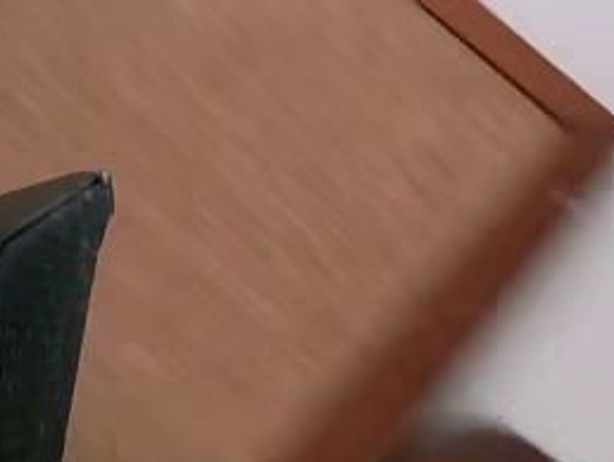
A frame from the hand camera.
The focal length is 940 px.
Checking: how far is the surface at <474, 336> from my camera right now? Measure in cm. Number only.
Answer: 22.2
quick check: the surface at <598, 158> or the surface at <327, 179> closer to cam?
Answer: surface at <327, 179>
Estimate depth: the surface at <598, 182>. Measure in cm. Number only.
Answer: 26.4
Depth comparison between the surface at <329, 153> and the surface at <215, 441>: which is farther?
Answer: surface at <329, 153>
